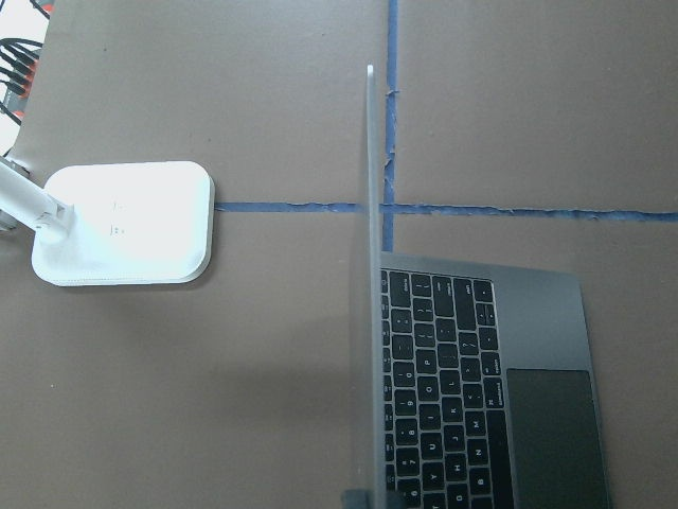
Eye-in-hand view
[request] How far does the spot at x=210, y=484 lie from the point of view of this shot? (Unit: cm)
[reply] 41.1 cm
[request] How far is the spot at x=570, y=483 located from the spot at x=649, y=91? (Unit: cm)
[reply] 37.6 cm
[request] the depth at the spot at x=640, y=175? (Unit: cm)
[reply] 45.8 cm
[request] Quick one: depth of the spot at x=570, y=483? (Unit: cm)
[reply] 36.6 cm
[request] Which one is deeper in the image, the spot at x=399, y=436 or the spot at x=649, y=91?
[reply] the spot at x=649, y=91
